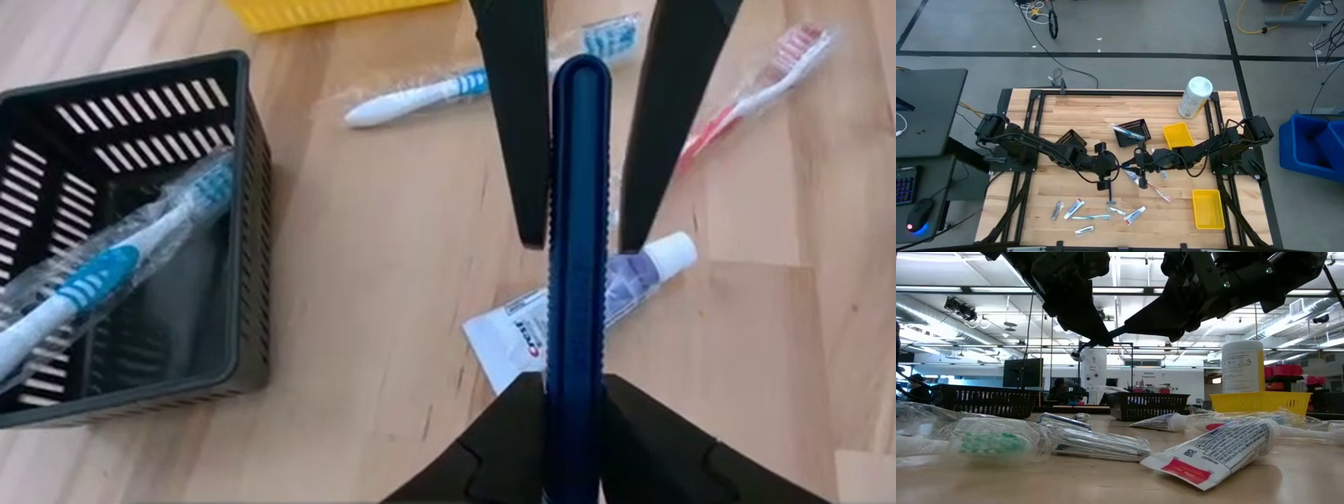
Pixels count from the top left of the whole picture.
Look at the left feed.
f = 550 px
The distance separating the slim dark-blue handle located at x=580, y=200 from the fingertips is 0.041 m.
